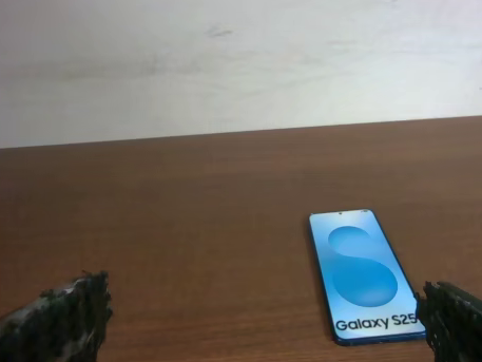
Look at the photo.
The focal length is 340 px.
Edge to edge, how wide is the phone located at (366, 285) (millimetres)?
74
